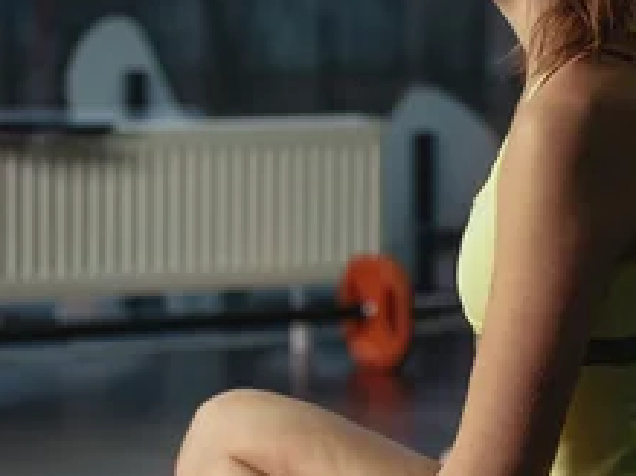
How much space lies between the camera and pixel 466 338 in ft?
23.3

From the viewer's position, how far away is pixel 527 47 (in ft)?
7.25

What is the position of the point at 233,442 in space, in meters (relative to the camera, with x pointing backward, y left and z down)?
(-2.54, 0.08, 0.19)

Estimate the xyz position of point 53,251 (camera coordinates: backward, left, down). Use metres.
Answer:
(-6.20, 0.60, 0.03)

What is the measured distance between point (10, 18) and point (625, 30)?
4.51 m

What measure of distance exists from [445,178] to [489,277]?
4.98m

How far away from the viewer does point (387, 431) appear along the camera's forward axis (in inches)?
215

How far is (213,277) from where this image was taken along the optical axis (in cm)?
642

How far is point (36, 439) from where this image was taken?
5461 millimetres

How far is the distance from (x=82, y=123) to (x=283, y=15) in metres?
0.86

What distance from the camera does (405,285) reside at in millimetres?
6359

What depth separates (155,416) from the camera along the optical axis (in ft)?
18.9

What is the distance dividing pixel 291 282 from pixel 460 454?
173 inches

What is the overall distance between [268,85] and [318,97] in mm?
142

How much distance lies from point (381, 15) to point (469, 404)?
4974 millimetres

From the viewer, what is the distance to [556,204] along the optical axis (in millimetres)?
2084

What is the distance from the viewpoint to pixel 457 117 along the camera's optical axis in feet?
23.6

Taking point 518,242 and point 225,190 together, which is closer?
point 518,242

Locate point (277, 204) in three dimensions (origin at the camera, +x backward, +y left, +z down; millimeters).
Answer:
(-6494, 96, -79)
